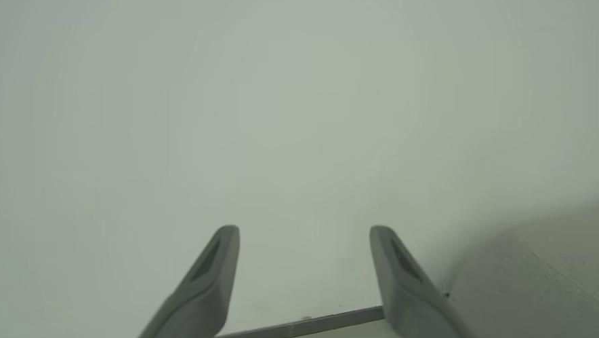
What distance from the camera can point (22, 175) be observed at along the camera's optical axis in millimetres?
403

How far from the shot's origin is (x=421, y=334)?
6.5 cm

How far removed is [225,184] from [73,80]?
0.216m

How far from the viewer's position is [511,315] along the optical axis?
19.08 inches

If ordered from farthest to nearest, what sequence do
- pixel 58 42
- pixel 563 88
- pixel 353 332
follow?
pixel 353 332, pixel 563 88, pixel 58 42

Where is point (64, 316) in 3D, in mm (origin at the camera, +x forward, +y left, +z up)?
(506, 368, -231)

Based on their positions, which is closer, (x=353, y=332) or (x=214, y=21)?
(x=214, y=21)

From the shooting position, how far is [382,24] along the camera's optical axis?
1.439ft

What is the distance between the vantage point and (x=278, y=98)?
447 millimetres

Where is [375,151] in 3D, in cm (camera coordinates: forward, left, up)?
(52.5, -12.0, 2.8)

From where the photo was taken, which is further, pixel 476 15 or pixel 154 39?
pixel 476 15

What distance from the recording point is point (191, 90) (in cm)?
41.4

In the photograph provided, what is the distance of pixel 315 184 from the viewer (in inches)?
20.61

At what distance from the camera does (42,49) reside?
0.355 meters

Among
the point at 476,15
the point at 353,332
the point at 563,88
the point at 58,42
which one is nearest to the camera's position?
the point at 58,42

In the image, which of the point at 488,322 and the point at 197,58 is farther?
the point at 488,322

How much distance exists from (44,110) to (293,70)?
29.2 cm

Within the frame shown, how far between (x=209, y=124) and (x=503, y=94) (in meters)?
0.471

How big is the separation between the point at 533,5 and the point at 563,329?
1.525 feet

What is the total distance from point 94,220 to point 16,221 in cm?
9.1

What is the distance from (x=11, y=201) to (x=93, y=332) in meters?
0.259

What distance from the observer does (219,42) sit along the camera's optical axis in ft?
1.308

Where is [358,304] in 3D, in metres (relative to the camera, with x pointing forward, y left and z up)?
(0.692, -0.126, -0.291)
